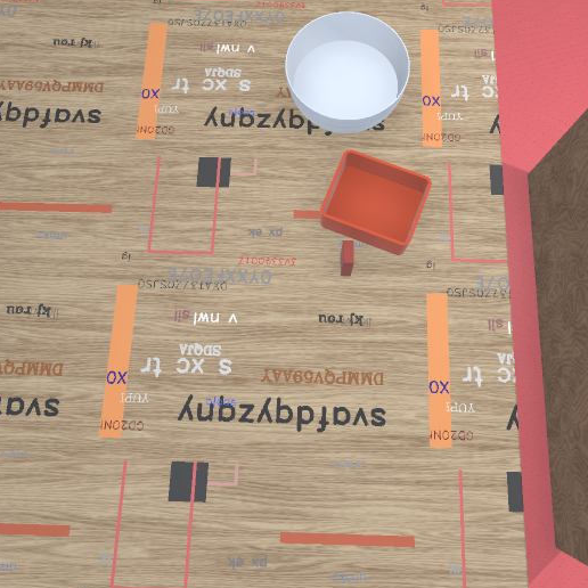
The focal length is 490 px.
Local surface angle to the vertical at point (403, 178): 1°
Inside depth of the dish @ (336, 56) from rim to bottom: 3.9 cm
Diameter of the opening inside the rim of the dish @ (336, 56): 14.5 cm
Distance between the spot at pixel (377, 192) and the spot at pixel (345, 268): 11.6 cm
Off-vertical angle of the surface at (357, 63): 90°
